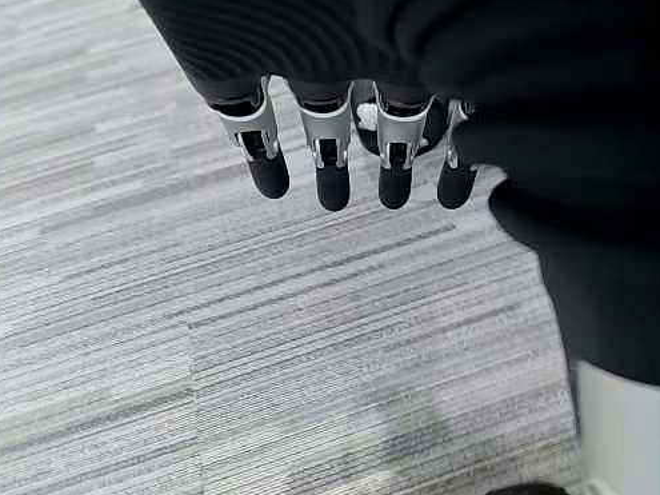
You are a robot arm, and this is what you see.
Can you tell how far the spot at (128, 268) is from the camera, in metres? 0.700 m
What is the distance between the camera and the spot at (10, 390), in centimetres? 61.2 cm
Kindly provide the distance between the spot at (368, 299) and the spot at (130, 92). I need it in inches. 26.9 in
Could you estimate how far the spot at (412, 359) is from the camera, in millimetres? 573 mm
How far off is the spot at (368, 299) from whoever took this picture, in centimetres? 62.8 cm
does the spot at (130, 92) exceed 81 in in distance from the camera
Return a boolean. False
